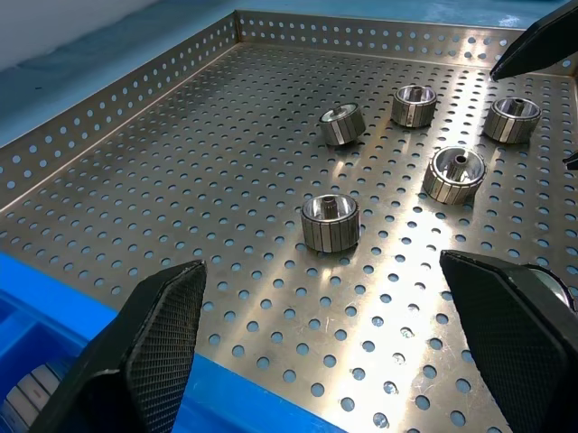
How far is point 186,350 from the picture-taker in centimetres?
8.7

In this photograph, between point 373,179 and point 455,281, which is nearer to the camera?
point 455,281

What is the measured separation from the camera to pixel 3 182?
0.283 m

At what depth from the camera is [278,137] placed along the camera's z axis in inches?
12.69

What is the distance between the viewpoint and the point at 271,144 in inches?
12.42

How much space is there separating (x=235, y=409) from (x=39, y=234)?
0.241 meters

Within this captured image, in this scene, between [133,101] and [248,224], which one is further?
[133,101]

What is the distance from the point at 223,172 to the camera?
11.70 inches

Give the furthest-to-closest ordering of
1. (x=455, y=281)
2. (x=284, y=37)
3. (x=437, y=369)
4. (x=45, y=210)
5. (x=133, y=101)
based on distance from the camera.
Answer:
1. (x=284, y=37)
2. (x=133, y=101)
3. (x=45, y=210)
4. (x=437, y=369)
5. (x=455, y=281)

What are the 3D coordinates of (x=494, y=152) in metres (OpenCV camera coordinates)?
(0.166, -0.055, 0.286)

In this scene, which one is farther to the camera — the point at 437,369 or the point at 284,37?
the point at 284,37

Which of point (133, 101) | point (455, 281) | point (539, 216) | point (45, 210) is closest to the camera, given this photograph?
point (455, 281)

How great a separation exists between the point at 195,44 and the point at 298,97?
0.158 metres

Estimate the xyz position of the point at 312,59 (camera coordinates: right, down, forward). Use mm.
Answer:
(28, -198, 432)

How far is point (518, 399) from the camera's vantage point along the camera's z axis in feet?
0.227

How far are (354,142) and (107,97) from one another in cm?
24.1

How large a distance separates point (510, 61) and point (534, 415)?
0.216 m

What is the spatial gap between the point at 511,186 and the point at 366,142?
0.117 meters

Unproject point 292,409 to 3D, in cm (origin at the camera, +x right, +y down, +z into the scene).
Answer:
(0.1, 5.2, 9.7)

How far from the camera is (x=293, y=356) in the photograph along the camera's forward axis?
0.185m

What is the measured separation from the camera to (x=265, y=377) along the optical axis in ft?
0.585

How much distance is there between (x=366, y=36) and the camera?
1.364ft

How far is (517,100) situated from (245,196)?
24.4 cm
